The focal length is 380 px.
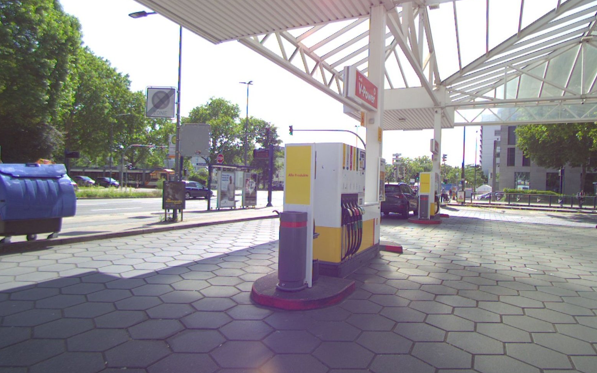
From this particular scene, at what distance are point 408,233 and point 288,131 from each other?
80.8 ft

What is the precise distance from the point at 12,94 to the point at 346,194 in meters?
38.6

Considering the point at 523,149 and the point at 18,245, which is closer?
the point at 18,245

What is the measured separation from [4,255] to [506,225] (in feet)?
47.8

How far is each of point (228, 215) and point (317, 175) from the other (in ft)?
33.5

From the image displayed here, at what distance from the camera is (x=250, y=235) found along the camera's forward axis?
9.69 meters

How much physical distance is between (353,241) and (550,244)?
6390 millimetres

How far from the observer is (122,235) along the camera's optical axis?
881 cm

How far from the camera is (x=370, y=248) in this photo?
7768mm

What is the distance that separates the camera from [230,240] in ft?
29.0

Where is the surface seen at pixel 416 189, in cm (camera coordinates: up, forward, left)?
(-11, 1481, -461)

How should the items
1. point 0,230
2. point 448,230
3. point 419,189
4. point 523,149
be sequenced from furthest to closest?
point 523,149
point 419,189
point 448,230
point 0,230

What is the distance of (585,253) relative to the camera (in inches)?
335

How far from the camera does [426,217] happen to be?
47.6 feet

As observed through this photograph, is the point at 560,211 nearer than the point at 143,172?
Yes

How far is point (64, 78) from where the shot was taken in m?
36.7

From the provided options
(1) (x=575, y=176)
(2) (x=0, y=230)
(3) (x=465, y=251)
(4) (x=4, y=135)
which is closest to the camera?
(2) (x=0, y=230)

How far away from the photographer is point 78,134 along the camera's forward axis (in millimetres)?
56731

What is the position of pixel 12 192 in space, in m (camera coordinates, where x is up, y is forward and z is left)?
(-0.11, 6.75, 5.08)

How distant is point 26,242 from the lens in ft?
23.2

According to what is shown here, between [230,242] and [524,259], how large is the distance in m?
6.20

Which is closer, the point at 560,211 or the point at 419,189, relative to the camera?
the point at 419,189

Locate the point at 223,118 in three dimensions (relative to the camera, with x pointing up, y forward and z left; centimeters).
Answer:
(1296, 7505, 1486)
